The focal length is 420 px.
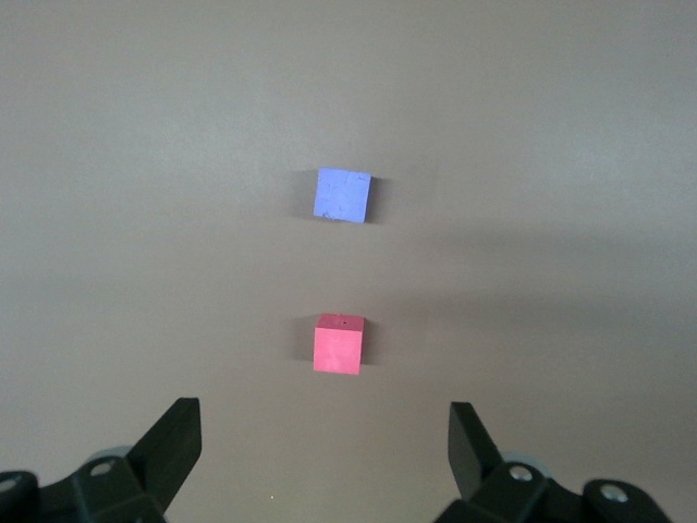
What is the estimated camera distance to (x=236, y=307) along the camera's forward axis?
59.7 cm

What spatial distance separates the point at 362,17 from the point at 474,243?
0.318m

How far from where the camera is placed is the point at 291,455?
636 mm

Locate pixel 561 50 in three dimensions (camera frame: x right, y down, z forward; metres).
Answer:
(0.257, -0.265, 0.514)

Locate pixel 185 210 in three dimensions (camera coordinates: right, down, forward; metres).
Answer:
(-0.227, -0.076, 0.575)

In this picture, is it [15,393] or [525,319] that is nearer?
[525,319]

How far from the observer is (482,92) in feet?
1.730

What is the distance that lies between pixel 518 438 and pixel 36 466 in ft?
2.454

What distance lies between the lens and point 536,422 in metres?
0.604

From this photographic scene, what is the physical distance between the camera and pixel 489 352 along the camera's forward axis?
589mm

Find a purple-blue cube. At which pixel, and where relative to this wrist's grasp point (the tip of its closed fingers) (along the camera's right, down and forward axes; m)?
[343, 195], offset (0.000, -0.146, 0.338)

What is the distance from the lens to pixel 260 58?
534mm

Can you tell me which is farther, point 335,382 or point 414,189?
point 335,382

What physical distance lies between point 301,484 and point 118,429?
0.965ft

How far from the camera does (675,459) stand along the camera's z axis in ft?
1.974

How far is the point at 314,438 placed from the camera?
2.062 feet

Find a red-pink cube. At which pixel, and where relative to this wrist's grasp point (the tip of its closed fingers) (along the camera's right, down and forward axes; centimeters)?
(339, 344), offset (-0.6, 3.8, 37.4)

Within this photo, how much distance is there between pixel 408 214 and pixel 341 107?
0.163 metres

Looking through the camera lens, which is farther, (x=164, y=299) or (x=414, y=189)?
(x=164, y=299)
